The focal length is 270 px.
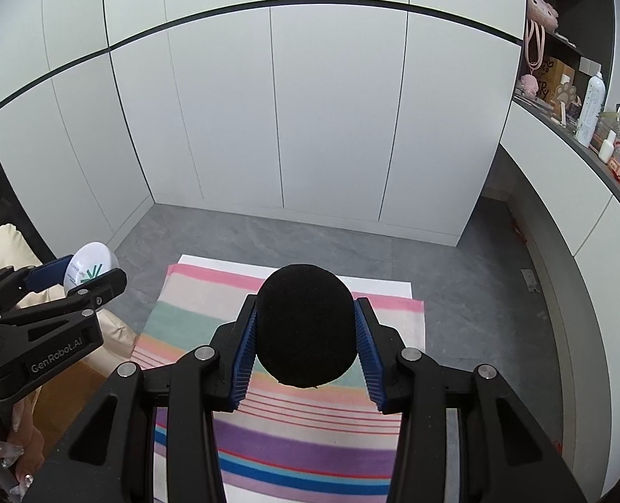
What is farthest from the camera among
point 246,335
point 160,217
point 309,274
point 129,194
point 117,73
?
point 160,217

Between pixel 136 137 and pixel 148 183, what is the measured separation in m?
0.327

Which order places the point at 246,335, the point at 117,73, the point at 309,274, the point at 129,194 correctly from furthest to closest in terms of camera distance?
the point at 129,194
the point at 117,73
the point at 309,274
the point at 246,335

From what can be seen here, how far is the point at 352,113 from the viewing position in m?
0.886

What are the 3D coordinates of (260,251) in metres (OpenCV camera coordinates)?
(-0.232, 0.002, 1.228)

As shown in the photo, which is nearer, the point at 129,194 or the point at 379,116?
the point at 379,116

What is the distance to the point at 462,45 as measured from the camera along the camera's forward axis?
576mm

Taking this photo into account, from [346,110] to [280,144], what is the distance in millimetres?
317

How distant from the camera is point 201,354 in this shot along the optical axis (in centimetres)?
7.4

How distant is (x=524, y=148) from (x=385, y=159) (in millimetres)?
564

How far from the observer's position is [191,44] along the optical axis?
74.7cm

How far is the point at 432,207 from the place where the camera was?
3.644 feet

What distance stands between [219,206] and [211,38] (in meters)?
0.891

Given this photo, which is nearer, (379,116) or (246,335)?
(246,335)

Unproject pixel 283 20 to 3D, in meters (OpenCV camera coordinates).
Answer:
(-0.086, -0.794, 0.657)

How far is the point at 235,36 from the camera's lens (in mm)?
718

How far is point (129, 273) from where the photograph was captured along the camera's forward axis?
3.694 feet

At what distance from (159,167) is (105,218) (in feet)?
1.402

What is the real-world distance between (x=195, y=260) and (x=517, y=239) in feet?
5.584

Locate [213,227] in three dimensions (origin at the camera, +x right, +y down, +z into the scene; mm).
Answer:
(-513, -126, 1342)

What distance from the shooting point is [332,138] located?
98.5 centimetres

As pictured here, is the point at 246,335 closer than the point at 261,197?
Yes

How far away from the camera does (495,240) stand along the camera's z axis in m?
1.270
